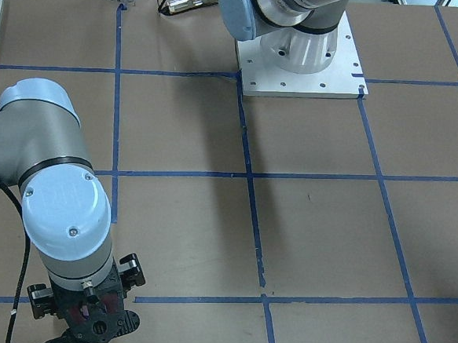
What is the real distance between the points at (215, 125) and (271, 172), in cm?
14.0
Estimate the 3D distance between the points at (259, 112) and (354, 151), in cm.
19.2
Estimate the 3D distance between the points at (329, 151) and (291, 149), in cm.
7.2
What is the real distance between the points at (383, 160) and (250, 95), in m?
0.28
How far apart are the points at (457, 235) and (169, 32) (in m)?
0.68
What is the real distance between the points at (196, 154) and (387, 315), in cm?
41.9
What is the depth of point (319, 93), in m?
1.08
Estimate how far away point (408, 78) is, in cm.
111.6
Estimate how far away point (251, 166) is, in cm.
99.4
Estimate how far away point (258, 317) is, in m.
0.85
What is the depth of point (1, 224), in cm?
90.5
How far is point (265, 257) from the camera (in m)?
0.90
